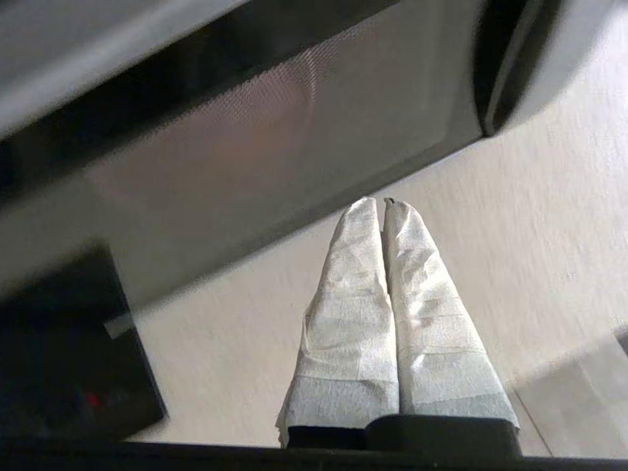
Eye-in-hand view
Along the viewing direction, how far away is the point at (582, 358)? Give it in mm. -> The point at (582, 358) lies at roughly 319 mm from the camera.
Would you say the point at (81, 410) sits under 300 mm away from the camera? -> No
Tell me the distance from the camera to the point at (552, 367). Give it in mm. -> The range from the camera to the point at (552, 367) is 322 mm.
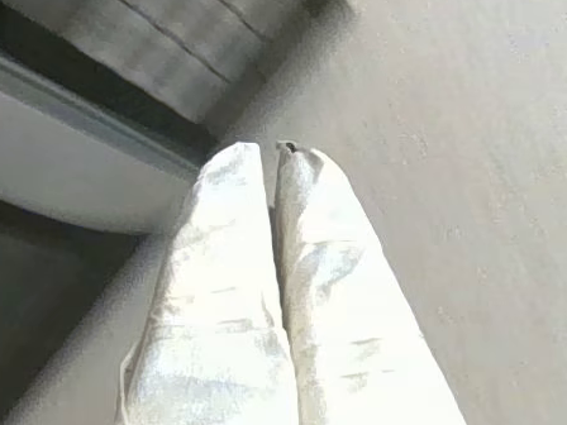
Along the viewing direction, how far away is the point at (473, 395)? Give it in mm. -> The point at (473, 395) lies at roughly 338 mm from the camera.
Would you say the point at (76, 201) sits under 200 mm away from the camera? -> No
Tell me the distance from the camera to the point at (62, 329). Give it in mm. -> The range from the camera to the point at (62, 329) is 393 mm.
